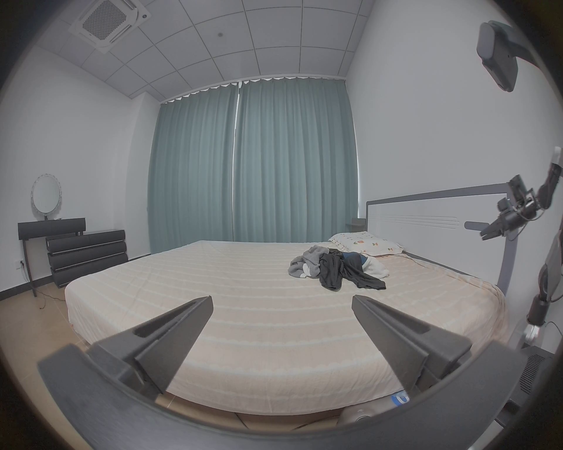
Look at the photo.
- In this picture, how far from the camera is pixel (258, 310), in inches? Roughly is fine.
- 18 in
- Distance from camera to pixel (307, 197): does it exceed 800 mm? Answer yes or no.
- yes
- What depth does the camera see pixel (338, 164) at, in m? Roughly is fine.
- 1.89 m
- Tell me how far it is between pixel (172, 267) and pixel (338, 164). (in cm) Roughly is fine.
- 210 cm
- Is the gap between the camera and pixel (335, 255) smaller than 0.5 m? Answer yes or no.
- no
